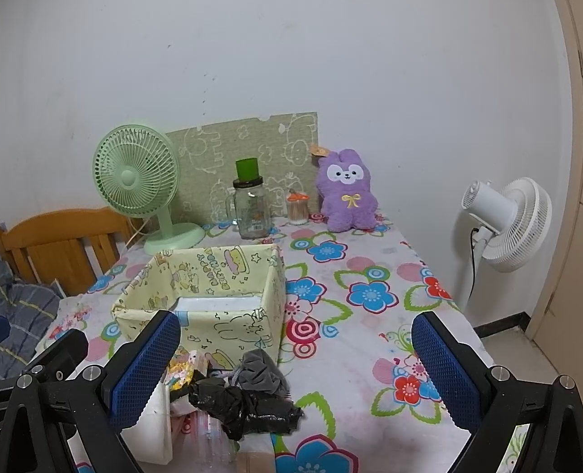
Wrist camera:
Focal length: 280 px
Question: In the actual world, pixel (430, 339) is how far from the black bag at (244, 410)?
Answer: 195 millimeters

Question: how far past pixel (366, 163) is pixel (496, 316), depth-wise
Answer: 291 millimeters

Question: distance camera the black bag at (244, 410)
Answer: 212 millimeters

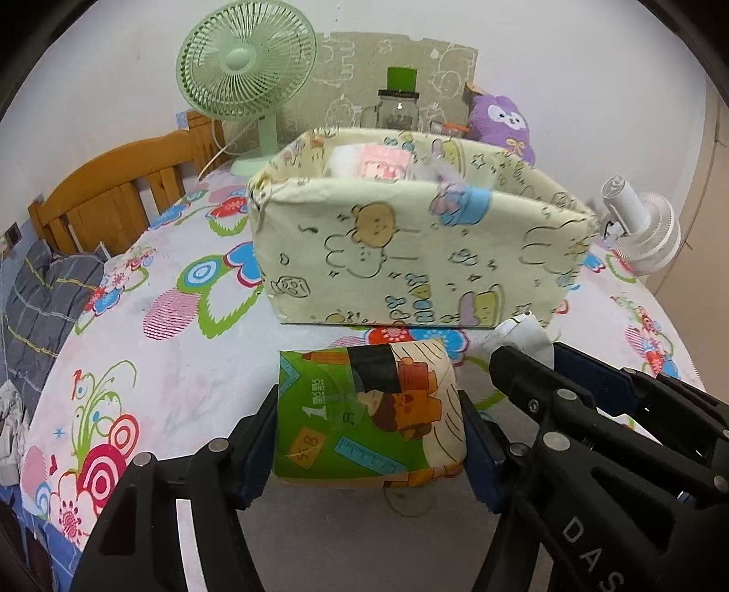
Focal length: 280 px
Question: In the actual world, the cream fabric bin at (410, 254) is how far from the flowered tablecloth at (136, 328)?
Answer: 220 millimeters

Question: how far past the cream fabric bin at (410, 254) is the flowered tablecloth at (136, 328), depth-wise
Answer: 41 millimeters

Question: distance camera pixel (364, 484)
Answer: 86 millimeters

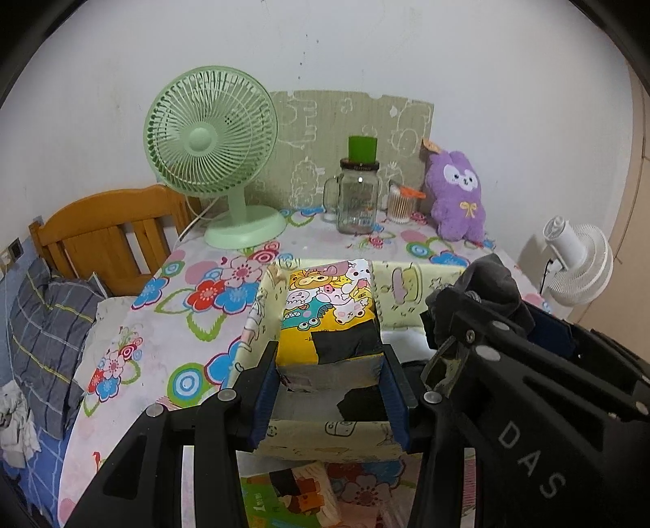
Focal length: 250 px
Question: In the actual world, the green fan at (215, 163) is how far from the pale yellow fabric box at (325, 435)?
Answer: 353 millimeters

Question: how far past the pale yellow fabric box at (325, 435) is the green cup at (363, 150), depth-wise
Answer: 277 millimeters

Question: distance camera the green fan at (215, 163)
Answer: 302 millimeters

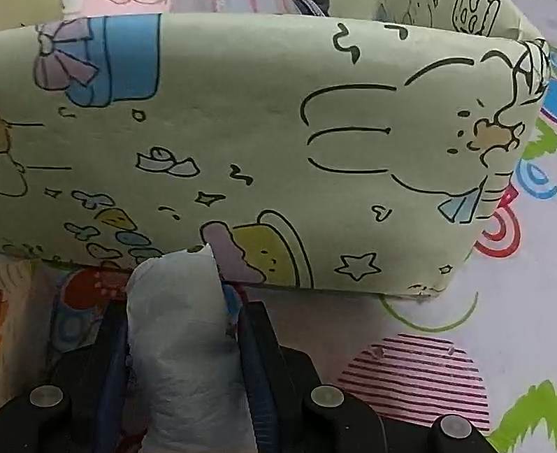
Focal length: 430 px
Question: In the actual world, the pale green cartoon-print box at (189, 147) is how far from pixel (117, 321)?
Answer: 49 millimeters

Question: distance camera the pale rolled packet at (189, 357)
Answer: 106 millimeters

